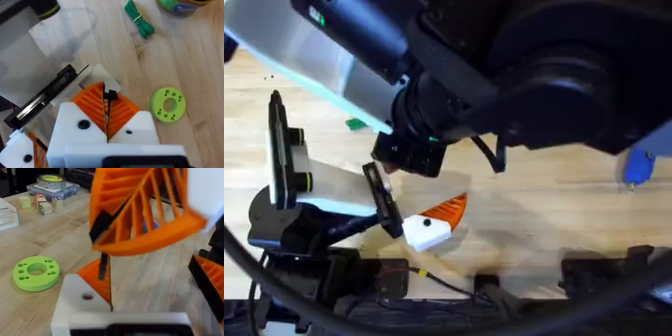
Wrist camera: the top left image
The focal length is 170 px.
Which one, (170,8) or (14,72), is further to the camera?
(170,8)

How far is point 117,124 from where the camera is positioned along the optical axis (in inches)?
6.36

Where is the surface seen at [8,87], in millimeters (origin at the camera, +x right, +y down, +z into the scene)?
(-97, 3, 157)

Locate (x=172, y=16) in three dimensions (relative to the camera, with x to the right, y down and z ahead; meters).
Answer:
(0.156, -0.176, 0.451)

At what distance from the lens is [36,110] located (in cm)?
20.9

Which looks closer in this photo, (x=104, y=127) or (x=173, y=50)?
(x=104, y=127)

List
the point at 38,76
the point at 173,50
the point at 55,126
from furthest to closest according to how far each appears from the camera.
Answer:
the point at 173,50 → the point at 38,76 → the point at 55,126

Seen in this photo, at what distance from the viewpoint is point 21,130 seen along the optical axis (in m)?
0.21

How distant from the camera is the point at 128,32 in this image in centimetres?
42.7

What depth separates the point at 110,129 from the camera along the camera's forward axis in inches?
6.11

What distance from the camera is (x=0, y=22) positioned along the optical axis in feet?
0.35

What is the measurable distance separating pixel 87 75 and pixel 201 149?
41.5 centimetres

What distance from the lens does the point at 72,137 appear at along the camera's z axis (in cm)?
13.1

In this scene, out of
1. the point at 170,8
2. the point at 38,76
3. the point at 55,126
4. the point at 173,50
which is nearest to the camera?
the point at 55,126

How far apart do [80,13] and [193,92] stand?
1.170ft

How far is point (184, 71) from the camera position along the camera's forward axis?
0.46m

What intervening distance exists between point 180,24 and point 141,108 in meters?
0.24

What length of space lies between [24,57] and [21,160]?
134 mm

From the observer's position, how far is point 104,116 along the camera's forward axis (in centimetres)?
16.4

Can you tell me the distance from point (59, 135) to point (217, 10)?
0.54 m

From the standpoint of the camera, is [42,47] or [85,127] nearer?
[85,127]

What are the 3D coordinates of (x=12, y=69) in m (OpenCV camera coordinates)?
(-0.088, -0.013, 0.147)

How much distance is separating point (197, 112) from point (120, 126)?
0.38 metres
